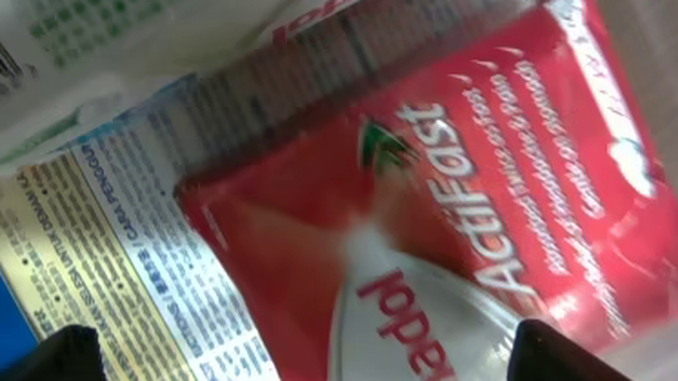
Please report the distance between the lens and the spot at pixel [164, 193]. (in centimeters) 13.7
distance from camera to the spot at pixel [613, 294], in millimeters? 122
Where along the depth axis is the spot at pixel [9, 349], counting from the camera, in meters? 0.136
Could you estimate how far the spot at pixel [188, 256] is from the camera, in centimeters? 14.1
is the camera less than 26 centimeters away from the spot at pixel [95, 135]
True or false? True.
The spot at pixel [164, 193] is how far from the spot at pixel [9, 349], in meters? 0.052
